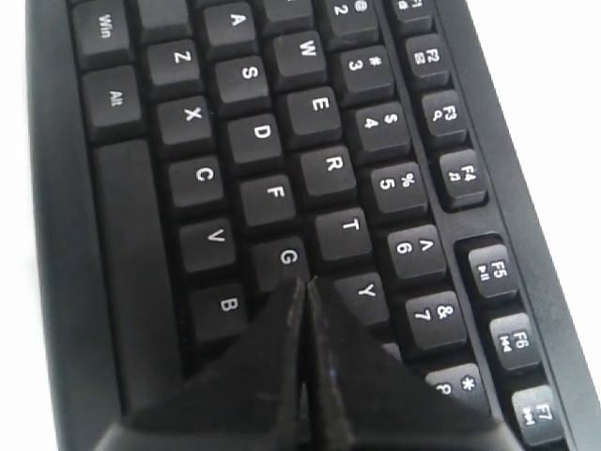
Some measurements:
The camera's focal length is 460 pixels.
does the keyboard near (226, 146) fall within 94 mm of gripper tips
yes
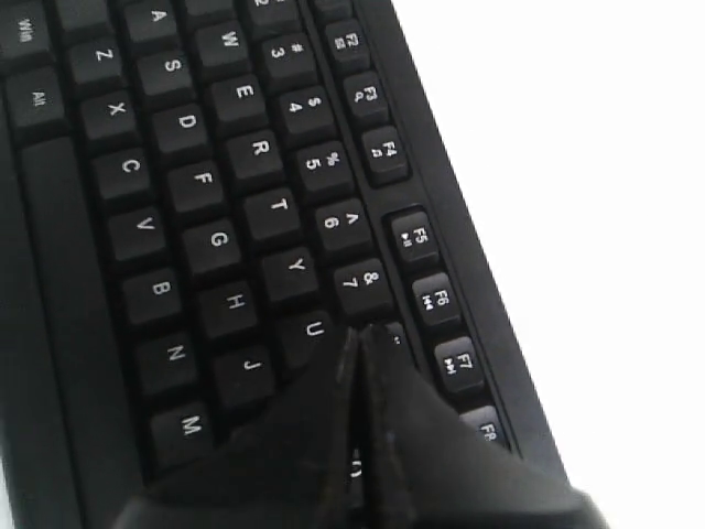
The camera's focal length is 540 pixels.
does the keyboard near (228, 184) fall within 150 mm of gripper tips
yes
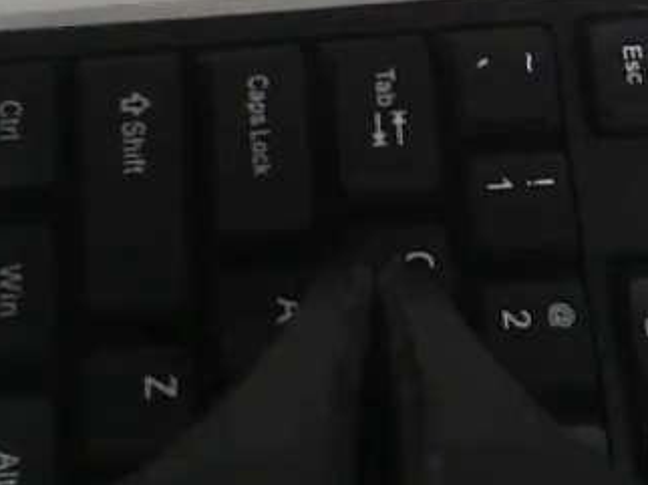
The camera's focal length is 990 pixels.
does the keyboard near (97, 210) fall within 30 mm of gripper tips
no
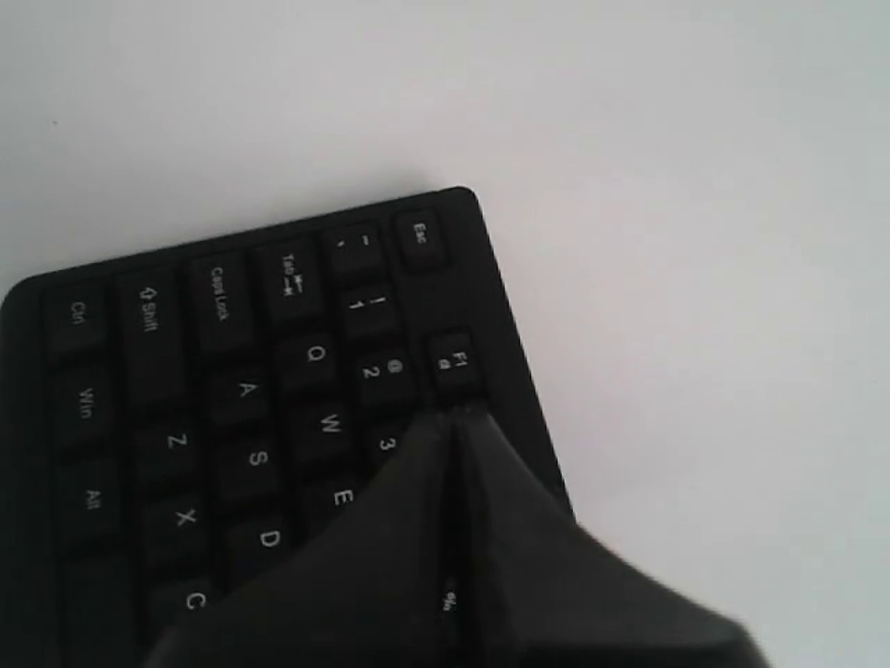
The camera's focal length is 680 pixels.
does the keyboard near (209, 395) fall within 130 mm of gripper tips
yes
